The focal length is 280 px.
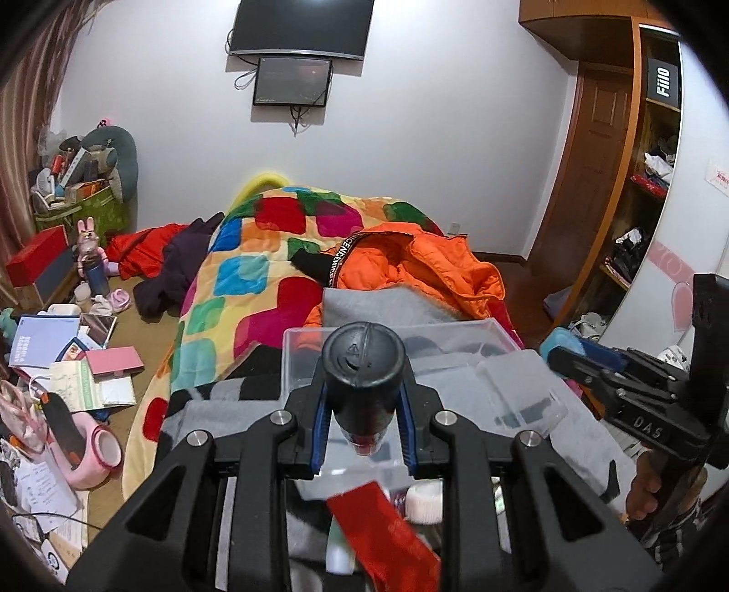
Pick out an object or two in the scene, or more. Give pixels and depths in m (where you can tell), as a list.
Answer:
- red card (383, 528): 0.142 m
- wooden wardrobe (638, 182)
- colourful quilt (255, 273): 0.615 m
- black cap (363, 364): 0.084 m
- clear plastic box (515, 392)

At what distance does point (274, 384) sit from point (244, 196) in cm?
149.4

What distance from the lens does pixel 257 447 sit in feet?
0.21

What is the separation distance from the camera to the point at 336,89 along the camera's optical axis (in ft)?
4.15

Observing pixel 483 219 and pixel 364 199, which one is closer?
pixel 364 199

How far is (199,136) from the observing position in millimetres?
1210

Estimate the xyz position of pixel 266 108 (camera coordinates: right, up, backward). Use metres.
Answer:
(-0.550, 1.035, -1.240)

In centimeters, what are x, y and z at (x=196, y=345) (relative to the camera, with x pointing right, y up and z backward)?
(-31.5, -9.6, -44.8)

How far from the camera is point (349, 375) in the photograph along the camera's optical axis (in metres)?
0.08

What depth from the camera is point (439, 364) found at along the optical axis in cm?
35.4

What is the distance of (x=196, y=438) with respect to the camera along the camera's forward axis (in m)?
0.06

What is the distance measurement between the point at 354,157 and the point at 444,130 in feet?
2.06

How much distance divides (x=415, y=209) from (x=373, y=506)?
93.9 centimetres

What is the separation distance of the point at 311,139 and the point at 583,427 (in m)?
1.70

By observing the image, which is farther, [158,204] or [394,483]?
[158,204]

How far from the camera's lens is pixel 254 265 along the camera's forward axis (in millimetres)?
630

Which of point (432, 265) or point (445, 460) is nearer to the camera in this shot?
point (445, 460)

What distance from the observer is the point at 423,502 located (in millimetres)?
165
